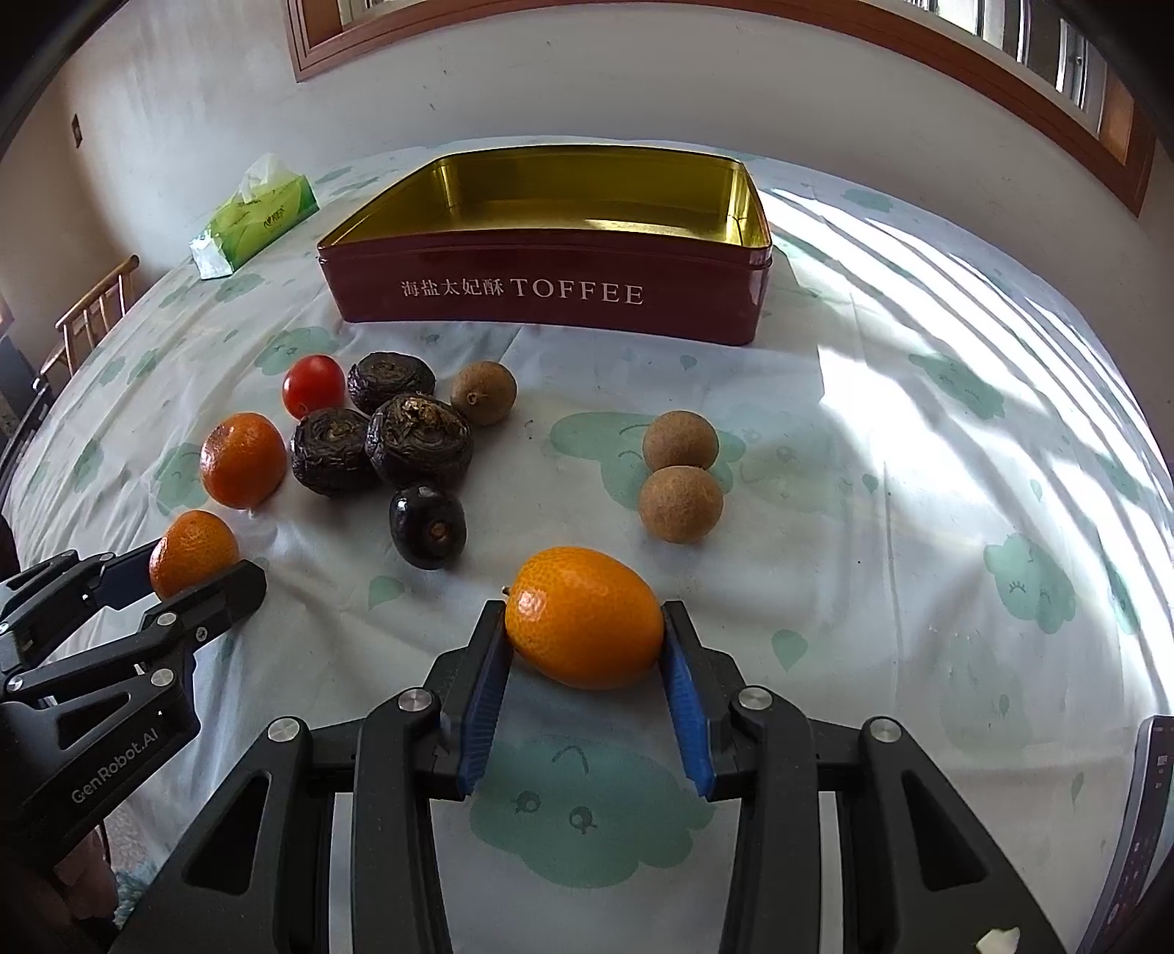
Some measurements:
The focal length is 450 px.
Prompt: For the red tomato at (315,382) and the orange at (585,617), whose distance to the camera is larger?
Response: The more distant is the red tomato.

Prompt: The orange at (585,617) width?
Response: Close to 0.039 m.

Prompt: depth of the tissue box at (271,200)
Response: The tissue box at (271,200) sits about 0.314 m away.

